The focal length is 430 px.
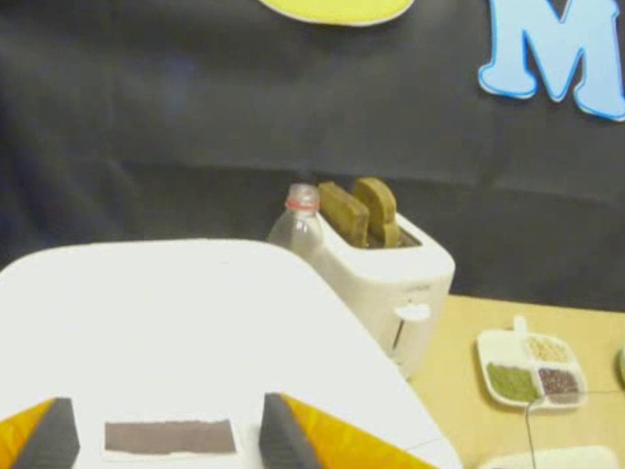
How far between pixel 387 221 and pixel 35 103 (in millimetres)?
685

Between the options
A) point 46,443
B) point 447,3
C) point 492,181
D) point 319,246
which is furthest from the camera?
point 492,181

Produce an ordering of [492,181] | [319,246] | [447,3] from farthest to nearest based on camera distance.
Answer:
[492,181], [447,3], [319,246]

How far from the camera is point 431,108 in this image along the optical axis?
0.686m

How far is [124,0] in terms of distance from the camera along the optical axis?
582mm

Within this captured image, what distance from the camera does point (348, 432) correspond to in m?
0.127

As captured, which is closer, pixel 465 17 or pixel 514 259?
pixel 465 17

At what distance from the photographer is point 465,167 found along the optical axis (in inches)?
28.68

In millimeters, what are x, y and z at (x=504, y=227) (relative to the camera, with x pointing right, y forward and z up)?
(387, 777, 13)

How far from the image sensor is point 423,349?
0.466m

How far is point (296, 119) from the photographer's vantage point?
2.257 ft

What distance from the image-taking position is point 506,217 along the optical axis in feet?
2.524

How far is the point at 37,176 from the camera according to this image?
2.329 ft

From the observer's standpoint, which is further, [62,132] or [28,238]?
[28,238]

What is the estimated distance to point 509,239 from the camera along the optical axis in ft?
2.587

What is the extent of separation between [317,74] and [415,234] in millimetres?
352

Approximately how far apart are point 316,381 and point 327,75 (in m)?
0.593

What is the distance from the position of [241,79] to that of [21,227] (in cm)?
60.1

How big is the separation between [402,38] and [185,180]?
48.1cm

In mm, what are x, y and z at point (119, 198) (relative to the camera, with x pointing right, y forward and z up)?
(-363, 736, 79)

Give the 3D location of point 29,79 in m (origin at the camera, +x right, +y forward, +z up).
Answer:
(-0.517, 0.622, 0.350)

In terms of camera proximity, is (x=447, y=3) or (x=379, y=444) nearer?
(x=379, y=444)

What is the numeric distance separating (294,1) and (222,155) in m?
0.331
